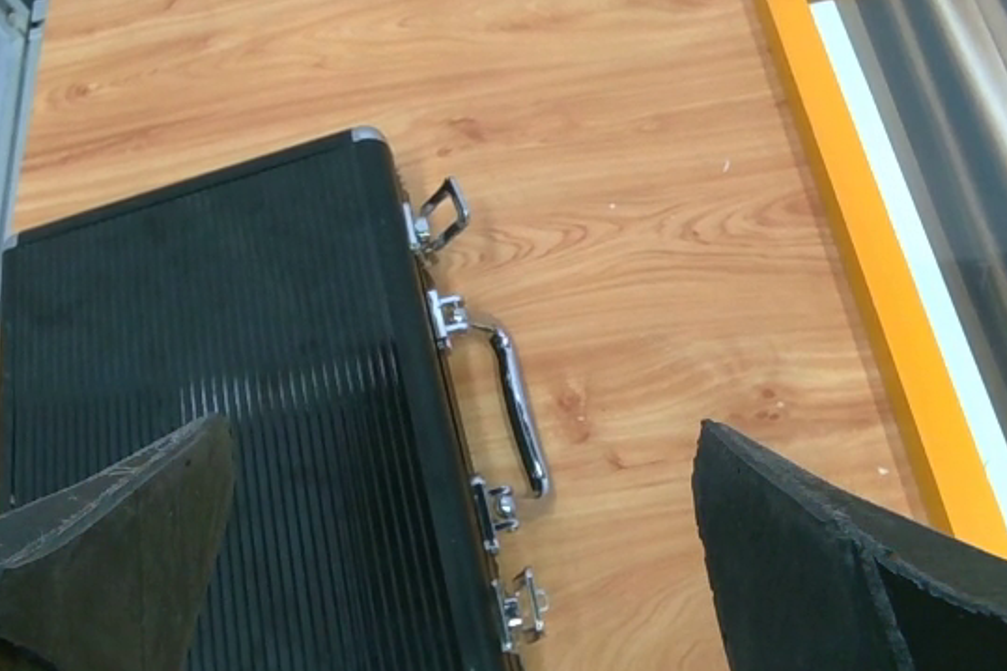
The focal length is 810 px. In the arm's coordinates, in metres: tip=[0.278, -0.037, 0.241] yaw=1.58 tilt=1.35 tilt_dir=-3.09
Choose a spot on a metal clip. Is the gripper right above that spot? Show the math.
Metal clip: at (525, 606)
Going straight down, the gripper lands at: (541, 586)
Error right in the image ≈ -0.007 m
Error up in the image ≈ -0.004 m
Image right, in the arm's axes = (cos(yaw), sin(yaw)) = (cos(1.58), sin(1.58)) = (-0.009, 1.000)
Image up, in the arm's axes = (-sin(yaw), cos(yaw)) = (-1.000, -0.009)
Move = error right × image right + error up × image up = -0.007 × (-0.009, 1.000) + (-0.004) × (-1.000, -0.009) = (0.004, -0.007) m
Goal = tip + move = (0.278, -0.037) + (0.004, -0.007) = (0.282, -0.044) m
Distance to move = √(0.004² + (-0.007)²) = 0.008 m
Lined up (within 0.02 m)? 0.008 < 0.02, so yes
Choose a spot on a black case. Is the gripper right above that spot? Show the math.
Black case: at (228, 298)
Going straight down, the gripper lands at: (541, 586)
Error right in the image ≈ -0.138 m
Error up in the image ≈ 0.130 m
Image right, in the arm's axes = (cos(yaw), sin(yaw)) = (cos(1.58), sin(1.58)) = (-0.009, 1.000)
Image up, in the arm's axes = (-sin(yaw), cos(yaw)) = (-1.000, -0.009)
Move = error right × image right + error up × image up = -0.138 × (-0.009, 1.000) + 0.130 × (-1.000, -0.009) = (-0.129, -0.139) m
Goal = tip + move = (0.278, -0.037) + (-0.129, -0.139) = (0.149, -0.176) m
Distance to move = √((-0.129)² + (-0.139)²) = 0.190 m
Lined up (within 0.02 m)? 0.190 ≥ 0.02, so no
